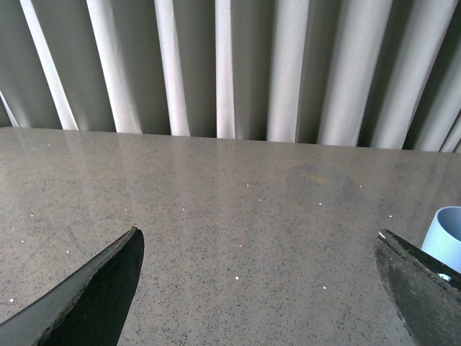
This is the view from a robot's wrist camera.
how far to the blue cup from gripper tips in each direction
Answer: Right 22.4 centimetres, down 14.7 centimetres, forward 15.7 centimetres.
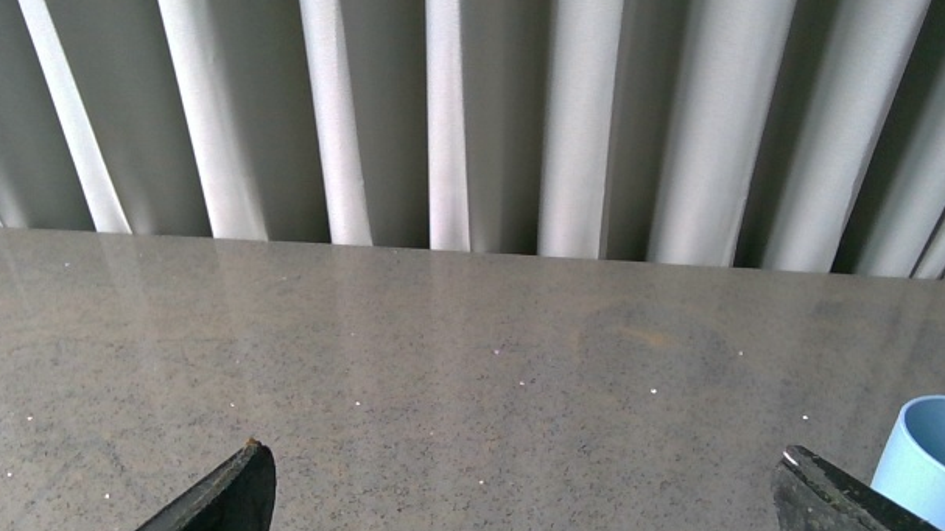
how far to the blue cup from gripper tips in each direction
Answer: Right 22.2 centimetres, down 14.7 centimetres, forward 15.6 centimetres.
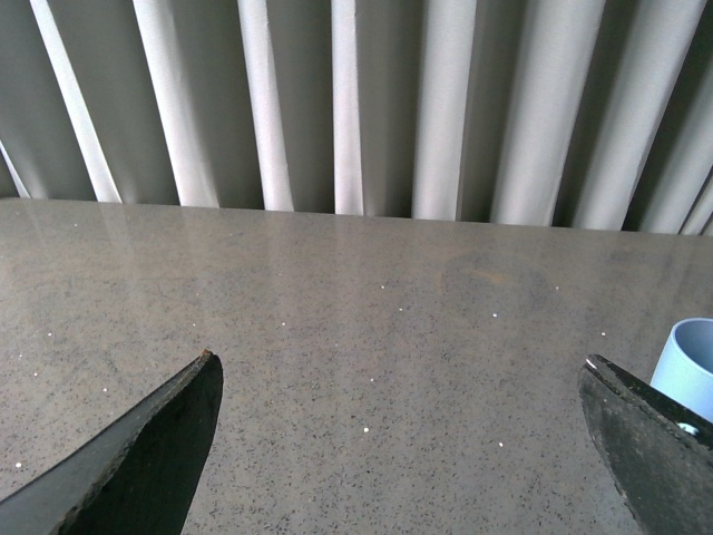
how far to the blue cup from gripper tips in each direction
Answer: Right 22.3 centimetres, down 14.3 centimetres, forward 15.7 centimetres.
